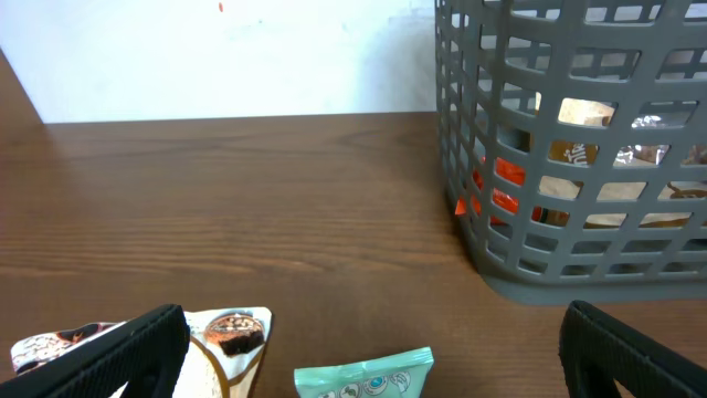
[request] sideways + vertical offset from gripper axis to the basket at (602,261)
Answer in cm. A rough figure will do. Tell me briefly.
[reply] Move the gripper 16 centimeters right and 7 centimeters down.
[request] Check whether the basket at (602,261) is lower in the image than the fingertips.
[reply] No.
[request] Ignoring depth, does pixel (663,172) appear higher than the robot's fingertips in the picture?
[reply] Yes.
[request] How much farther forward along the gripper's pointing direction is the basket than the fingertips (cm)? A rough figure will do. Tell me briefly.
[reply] Looks like 12 centimeters.
